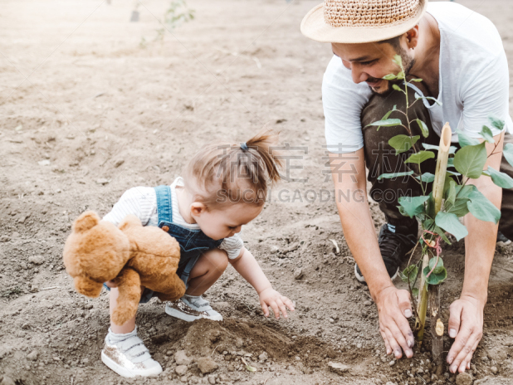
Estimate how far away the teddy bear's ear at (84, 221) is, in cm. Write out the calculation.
Endpoints: (72, 231), (97, 215)
True span ≈ 7.7 cm
Span in the image = sqrt((97 - 72)^2 + (231 - 215)^2) = 30 px
Focal length ≈ 450 px
Depth = focal length * true span / span in the image = 450 * 7.7 / 30 = 115.5 cm
